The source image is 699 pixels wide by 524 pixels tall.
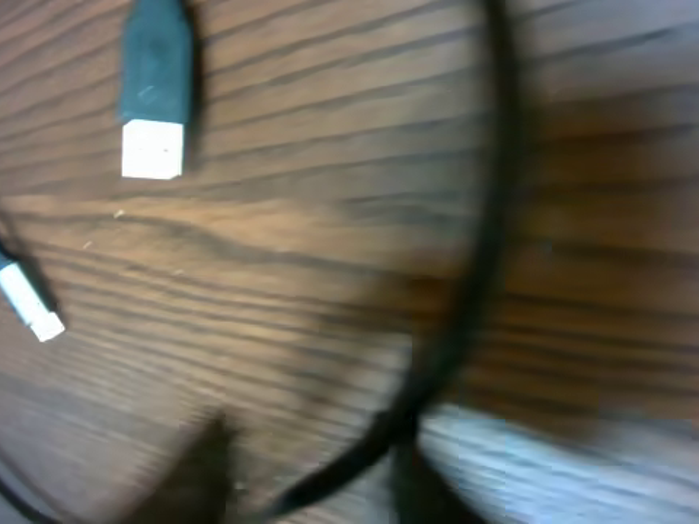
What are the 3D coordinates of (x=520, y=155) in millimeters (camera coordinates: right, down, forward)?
(31, -20, 89)

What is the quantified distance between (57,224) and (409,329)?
0.396 feet

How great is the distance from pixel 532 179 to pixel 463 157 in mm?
13

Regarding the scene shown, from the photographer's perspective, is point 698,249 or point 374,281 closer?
point 698,249

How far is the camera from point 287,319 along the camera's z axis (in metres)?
0.12

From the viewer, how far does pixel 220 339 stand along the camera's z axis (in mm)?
130

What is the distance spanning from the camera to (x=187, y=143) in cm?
11.9

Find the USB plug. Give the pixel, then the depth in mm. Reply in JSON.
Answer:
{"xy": [156, 95], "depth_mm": 106}

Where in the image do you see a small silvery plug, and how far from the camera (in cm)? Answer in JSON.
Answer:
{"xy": [26, 303], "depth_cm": 15.3}

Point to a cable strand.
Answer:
(485,219)

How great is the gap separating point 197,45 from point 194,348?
82 mm

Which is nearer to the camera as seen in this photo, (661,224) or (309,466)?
(661,224)

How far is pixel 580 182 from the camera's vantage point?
0.09 m

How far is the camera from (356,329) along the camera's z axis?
0.11 m

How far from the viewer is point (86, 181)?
0.453 feet

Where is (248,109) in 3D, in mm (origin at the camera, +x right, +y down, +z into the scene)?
(-24, -36, 110)

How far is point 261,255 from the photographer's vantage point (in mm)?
118

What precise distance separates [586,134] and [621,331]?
36 mm

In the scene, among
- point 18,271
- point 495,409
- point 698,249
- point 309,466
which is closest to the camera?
point 698,249

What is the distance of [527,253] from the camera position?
0.302 ft
